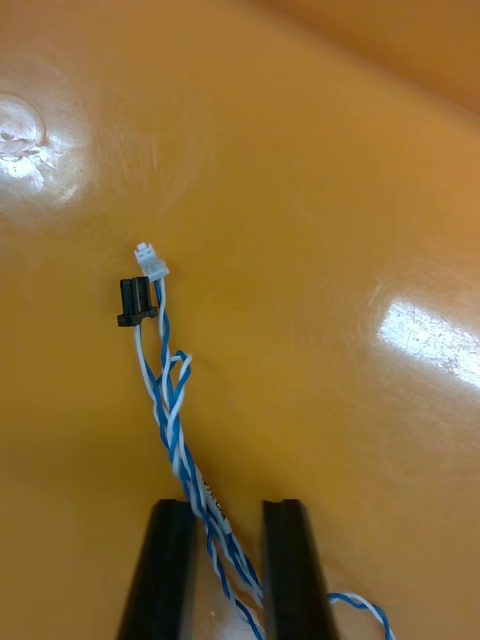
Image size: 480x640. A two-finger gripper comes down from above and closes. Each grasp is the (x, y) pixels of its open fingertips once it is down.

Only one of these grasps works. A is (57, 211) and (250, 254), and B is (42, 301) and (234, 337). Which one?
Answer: B

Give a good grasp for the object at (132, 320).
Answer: [[80, 298], [203, 320]]

